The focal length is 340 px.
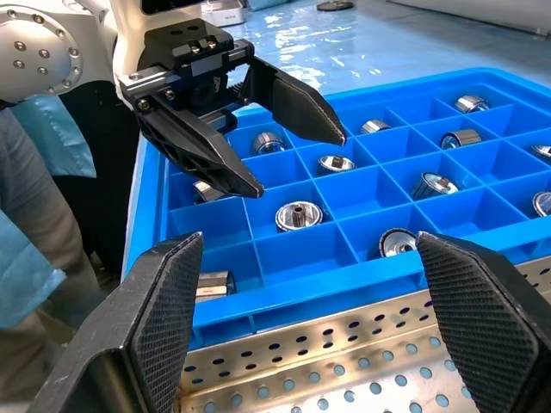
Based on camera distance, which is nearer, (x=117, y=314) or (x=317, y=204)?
(x=117, y=314)

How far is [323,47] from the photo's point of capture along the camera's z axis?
69.8 cm

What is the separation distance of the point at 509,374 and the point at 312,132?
140 millimetres

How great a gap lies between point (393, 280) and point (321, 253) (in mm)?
72

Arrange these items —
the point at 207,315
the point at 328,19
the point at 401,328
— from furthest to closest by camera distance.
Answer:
the point at 328,19, the point at 401,328, the point at 207,315

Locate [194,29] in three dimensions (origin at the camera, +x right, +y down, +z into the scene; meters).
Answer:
(-0.038, -0.091, 0.174)

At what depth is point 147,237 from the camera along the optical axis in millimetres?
210

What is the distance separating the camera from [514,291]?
66 millimetres

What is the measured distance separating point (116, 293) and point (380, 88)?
1.134 ft

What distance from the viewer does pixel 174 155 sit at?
0.158 metres

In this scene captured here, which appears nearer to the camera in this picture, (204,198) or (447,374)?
(447,374)

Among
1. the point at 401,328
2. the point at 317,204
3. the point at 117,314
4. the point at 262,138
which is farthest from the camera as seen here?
the point at 262,138

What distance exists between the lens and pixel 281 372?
19.1cm

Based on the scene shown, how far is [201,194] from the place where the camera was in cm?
28.3

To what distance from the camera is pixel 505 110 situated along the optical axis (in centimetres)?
32.6

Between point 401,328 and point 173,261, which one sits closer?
point 173,261

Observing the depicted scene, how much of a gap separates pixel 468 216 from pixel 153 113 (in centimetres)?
22.2

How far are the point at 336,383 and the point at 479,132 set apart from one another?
0.835ft

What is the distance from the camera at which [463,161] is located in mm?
284

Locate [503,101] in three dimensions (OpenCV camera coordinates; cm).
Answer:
(23.5, -10.6, 33.8)

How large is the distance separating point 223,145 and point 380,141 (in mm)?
212

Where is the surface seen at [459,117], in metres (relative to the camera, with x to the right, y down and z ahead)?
(0.180, -0.085, 0.320)

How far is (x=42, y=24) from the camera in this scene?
183 mm
